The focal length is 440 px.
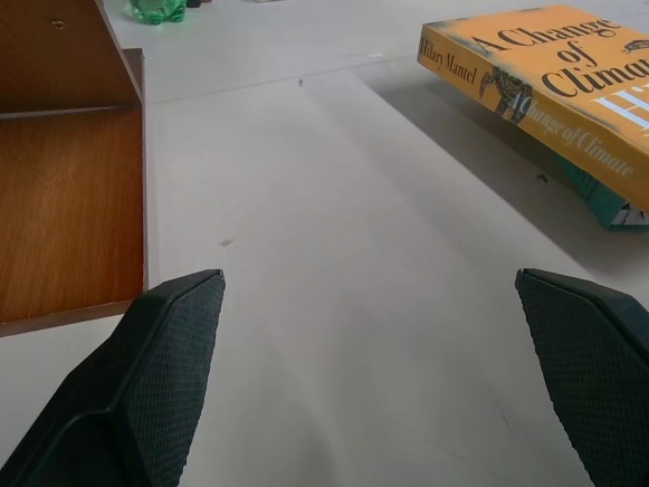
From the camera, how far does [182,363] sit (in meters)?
0.076

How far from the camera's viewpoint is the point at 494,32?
0.318 m

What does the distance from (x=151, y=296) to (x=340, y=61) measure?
1.217 feet

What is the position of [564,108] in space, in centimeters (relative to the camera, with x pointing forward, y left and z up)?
(24.3, -13.4, 7.5)

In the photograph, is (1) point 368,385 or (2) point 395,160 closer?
(1) point 368,385

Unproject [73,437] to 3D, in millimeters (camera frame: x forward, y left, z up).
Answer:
(55, 32, -25)

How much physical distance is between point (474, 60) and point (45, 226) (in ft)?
0.912

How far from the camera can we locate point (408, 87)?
37.2 cm

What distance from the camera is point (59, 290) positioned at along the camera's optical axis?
20.5cm

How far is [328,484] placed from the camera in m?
0.150

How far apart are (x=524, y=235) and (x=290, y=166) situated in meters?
0.147

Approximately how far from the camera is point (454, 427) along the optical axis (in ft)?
0.539

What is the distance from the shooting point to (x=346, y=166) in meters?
0.288

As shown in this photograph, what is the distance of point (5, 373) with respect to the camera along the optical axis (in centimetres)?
17.8

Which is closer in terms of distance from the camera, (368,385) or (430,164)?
(368,385)

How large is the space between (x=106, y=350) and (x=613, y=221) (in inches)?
10.65

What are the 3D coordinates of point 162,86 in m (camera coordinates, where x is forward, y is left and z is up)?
(0.355, 0.130, 0.126)

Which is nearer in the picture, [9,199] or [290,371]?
[290,371]

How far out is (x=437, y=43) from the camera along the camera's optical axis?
1.042 ft

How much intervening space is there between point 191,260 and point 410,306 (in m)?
0.111

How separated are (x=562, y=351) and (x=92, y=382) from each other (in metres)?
0.080
